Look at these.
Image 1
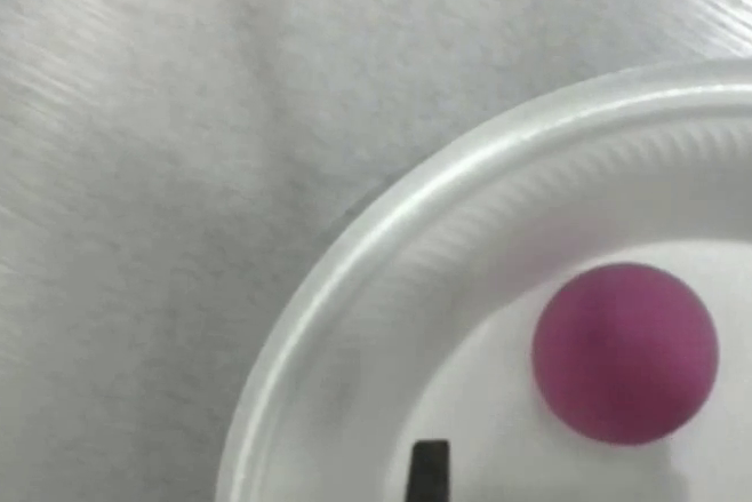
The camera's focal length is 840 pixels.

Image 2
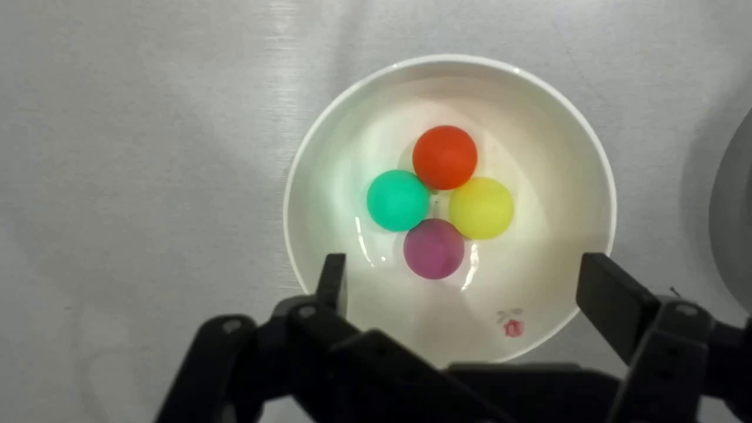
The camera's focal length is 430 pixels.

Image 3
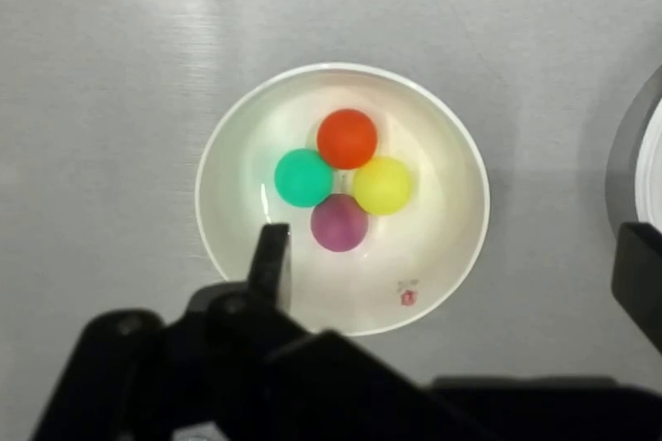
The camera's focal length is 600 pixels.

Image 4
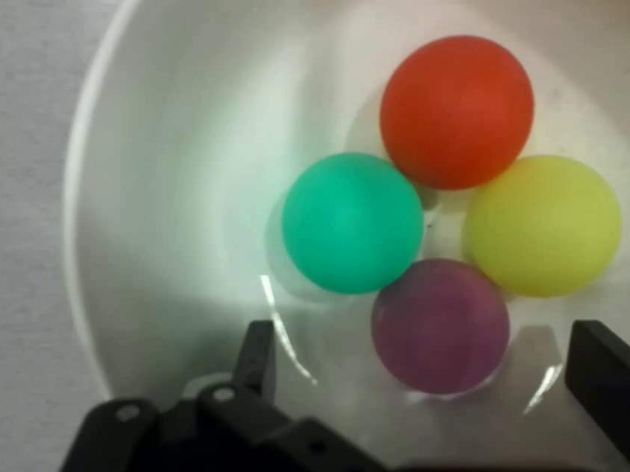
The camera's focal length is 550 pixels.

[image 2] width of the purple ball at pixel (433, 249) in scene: 3.9 centimeters
